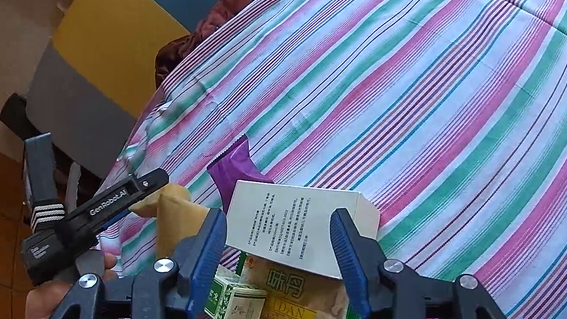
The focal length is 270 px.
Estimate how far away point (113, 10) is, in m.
0.683
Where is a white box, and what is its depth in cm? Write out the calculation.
Position in the image: (301, 222)
Endpoints: (291, 267), (311, 187)
Apparent size = sqrt((311 - 291)^2 + (267 - 187)^2) = 82 px
True size: about 5.0 cm
Distance from the camera = focal length * true size / apparent size = 270 * 5.0 / 82 = 16.5 cm
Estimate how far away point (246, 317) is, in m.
0.154
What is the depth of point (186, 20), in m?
0.779
